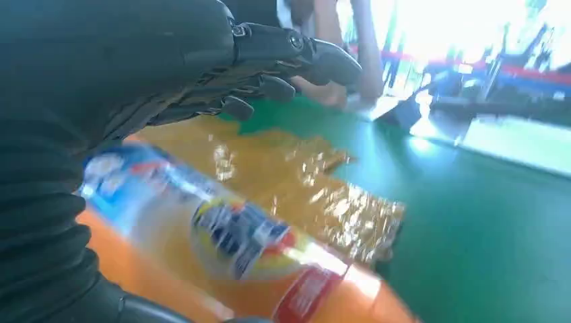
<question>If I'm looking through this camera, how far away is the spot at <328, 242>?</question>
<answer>0.244 m.</answer>
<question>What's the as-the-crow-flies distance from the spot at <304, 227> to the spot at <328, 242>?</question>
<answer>0.026 m.</answer>
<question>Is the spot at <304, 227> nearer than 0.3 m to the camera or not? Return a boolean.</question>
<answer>True</answer>
